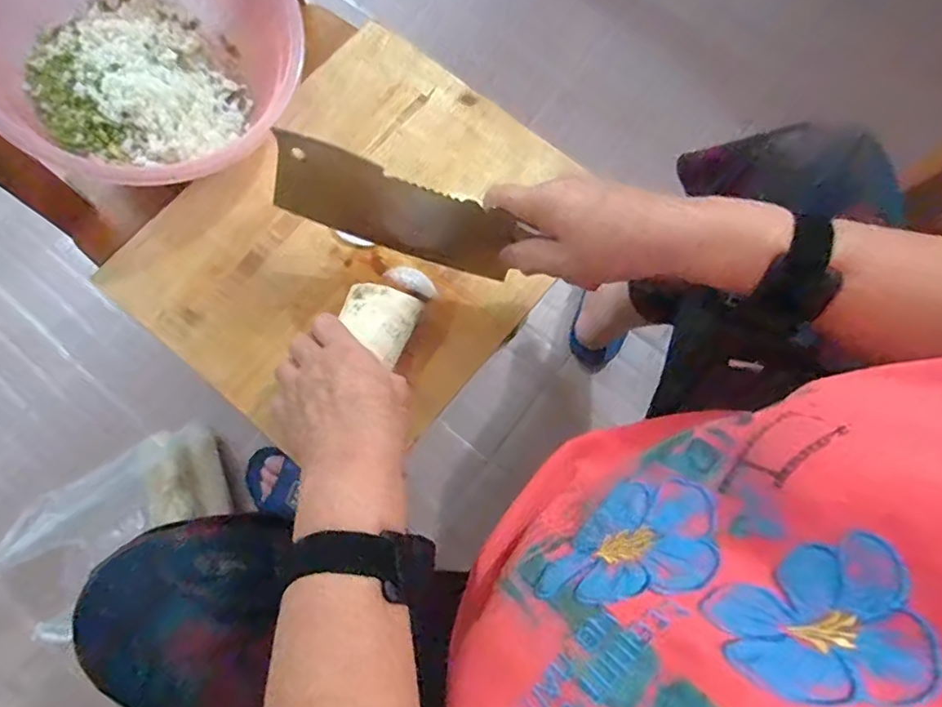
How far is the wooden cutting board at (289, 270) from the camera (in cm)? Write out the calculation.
Endpoints: (497, 104), (226, 401)
Real span ~ 35.6 cm
Span in pixels = sqrt((497 - 226)**2 + (401 - 104)**2) = 402 px
Focal length ~ 580 px
Distance from the camera = focal length * real span / span in pixels = 580 * 35.6 / 402 = 51.4 cm
